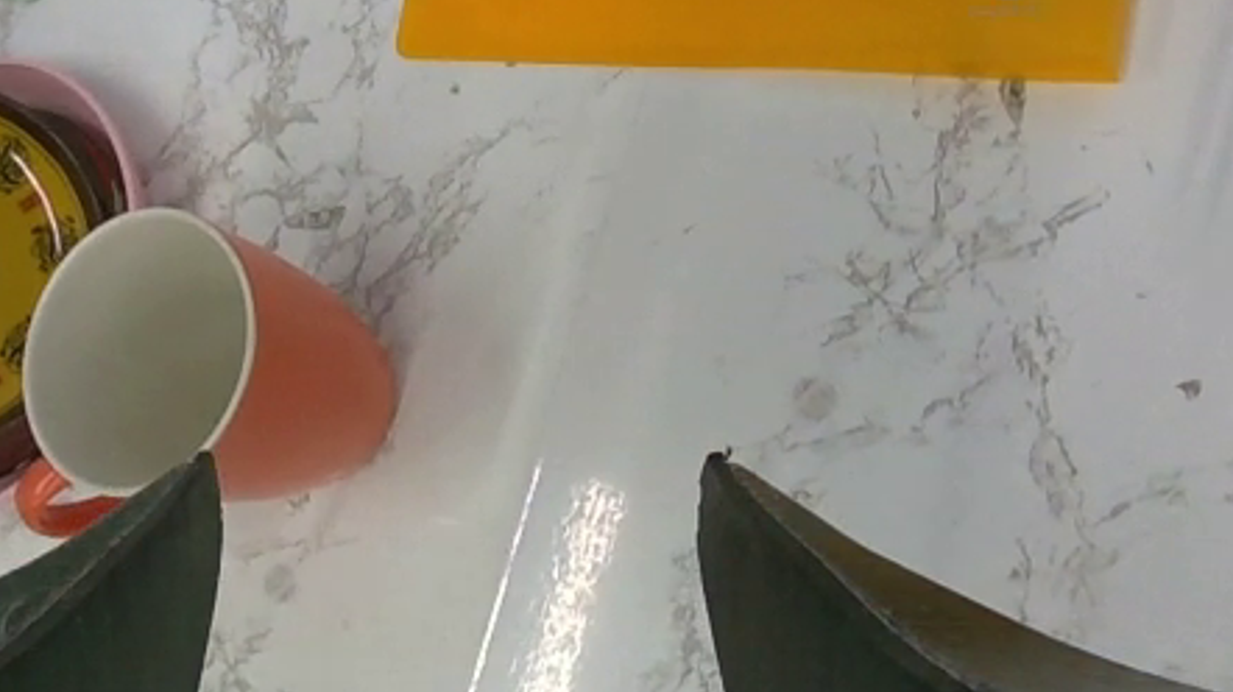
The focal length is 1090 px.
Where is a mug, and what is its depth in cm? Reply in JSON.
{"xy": [177, 341], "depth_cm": 36.0}
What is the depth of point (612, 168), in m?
0.37
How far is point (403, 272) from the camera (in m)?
0.40
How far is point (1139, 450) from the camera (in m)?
0.29
